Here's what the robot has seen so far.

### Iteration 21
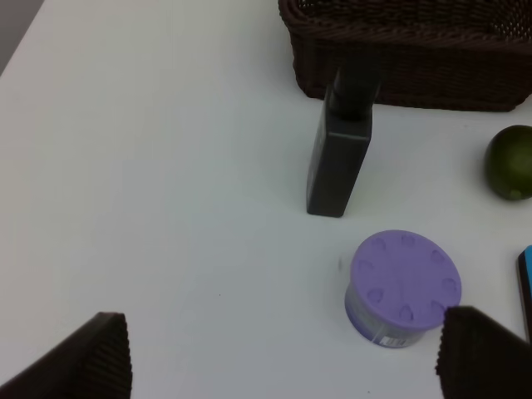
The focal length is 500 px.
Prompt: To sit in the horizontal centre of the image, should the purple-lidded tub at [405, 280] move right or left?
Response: left

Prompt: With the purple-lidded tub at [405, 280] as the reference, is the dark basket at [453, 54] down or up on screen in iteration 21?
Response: up

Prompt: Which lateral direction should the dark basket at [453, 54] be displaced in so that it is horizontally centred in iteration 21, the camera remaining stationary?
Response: left


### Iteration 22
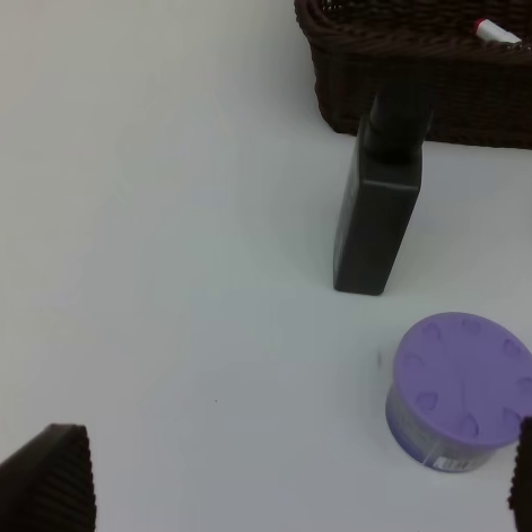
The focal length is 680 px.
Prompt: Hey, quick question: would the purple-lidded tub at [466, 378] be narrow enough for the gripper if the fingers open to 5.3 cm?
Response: no

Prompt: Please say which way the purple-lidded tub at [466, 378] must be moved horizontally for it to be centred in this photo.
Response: left

